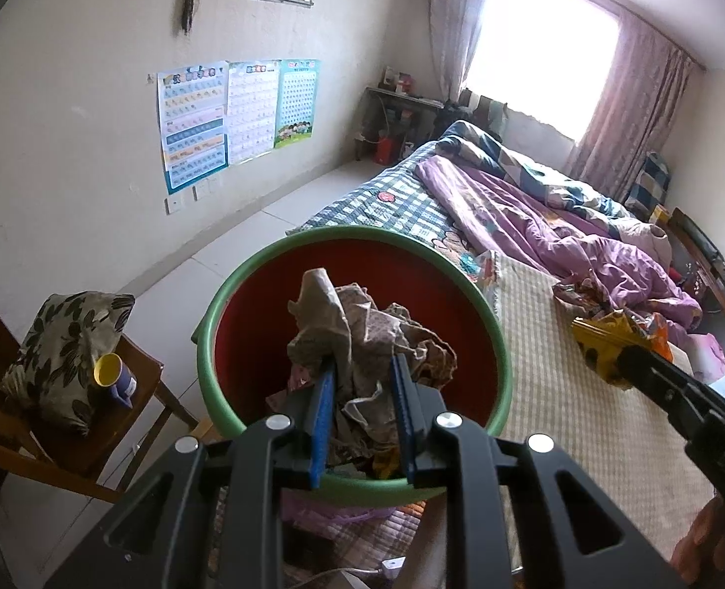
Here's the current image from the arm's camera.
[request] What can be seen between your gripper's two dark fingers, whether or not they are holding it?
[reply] Crumpled brownish material
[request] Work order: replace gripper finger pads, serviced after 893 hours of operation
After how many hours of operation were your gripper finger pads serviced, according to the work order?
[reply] 893 hours
[request] Can you tell if point [532, 79] is more than 330 cm away from the camera? True or false?
[reply] False.
[request] Need to know the nearer one: point [363, 156] or point [590, 454].
[reply] The closer one is point [590, 454].
[request] Report the depth value at the bin near [495, 333].
[reply] Depth: 23.8 cm.
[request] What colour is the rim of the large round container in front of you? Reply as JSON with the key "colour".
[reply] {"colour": "green"}
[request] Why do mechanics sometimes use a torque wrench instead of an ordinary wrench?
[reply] A torque wrench lets them tighten a bolt to a specified torque, so it is neither too loose nor too tight.
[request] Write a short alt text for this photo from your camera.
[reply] A robot gripper reaches toward a round bin beside a bed in a sunlit bedroom.
